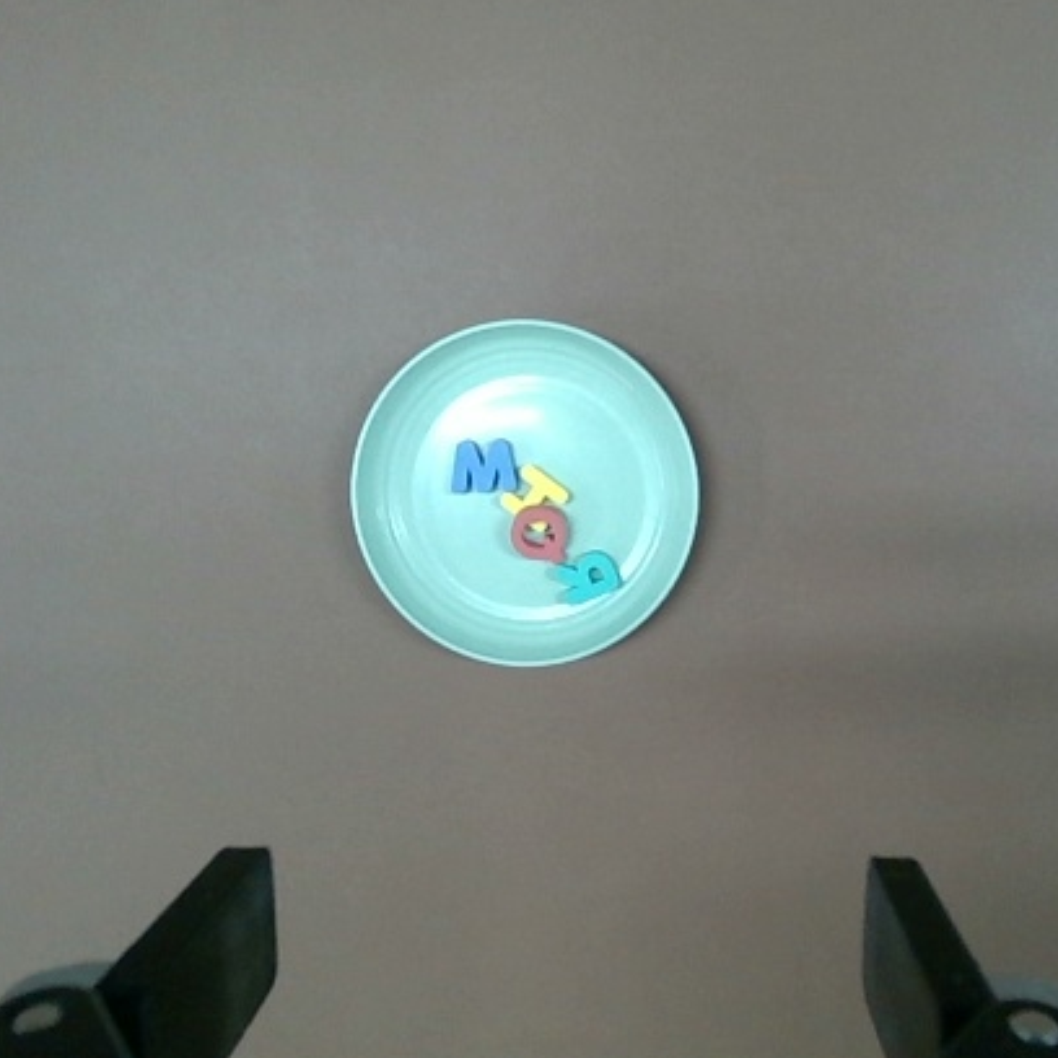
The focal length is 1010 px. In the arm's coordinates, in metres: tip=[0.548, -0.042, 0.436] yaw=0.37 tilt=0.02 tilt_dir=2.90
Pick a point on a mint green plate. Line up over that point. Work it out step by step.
Mint green plate: pixel (442, 574)
Spot straight below the gripper: (630, 575)
Error right in the image ~ -0.112 m
Error up in the image ~ 0.002 m
Image right, in the arm's axes = (cos(yaw), sin(yaw)) = (cos(0.37), sin(0.37)) = (0.932, 0.362)
Image up, in the arm's axes = (-sin(yaw), cos(yaw)) = (-0.362, 0.932)
Move = error right * image right + error up * image up = -0.112 * (0.932, 0.362) + 0.002 * (-0.362, 0.932) = (-0.105, -0.039) m
New position = tip + move = (0.548, -0.042) + (-0.105, -0.039) = (0.443, -0.081) m
Distance to move = sqrt((-0.105)**2 + (-0.039)**2) = 0.112 m
Lined up to begin with (within 0.02 m)? 0.112 >= 0.02, so no
